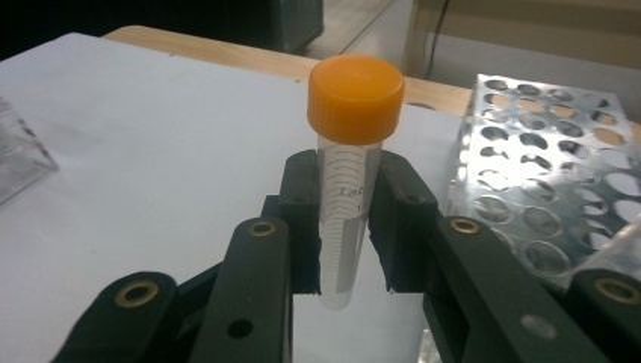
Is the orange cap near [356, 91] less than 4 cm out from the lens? Nope.
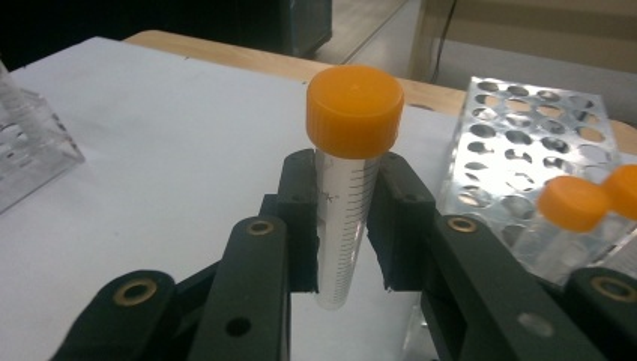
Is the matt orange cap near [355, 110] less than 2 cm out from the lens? Nope.
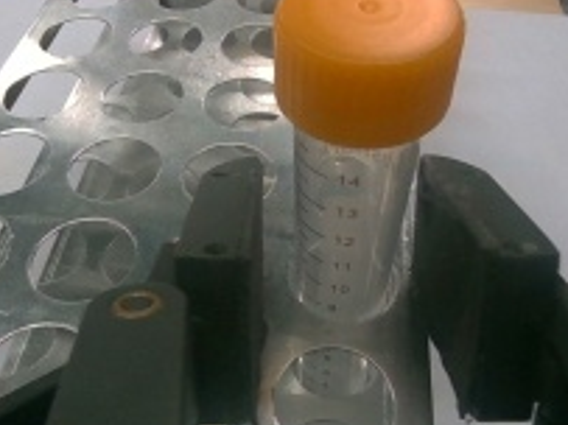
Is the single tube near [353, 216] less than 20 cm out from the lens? Yep.
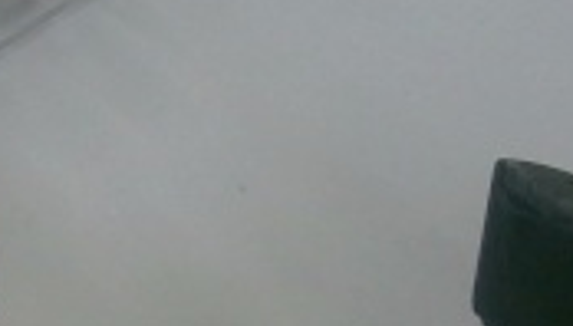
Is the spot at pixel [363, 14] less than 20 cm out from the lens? Nope.
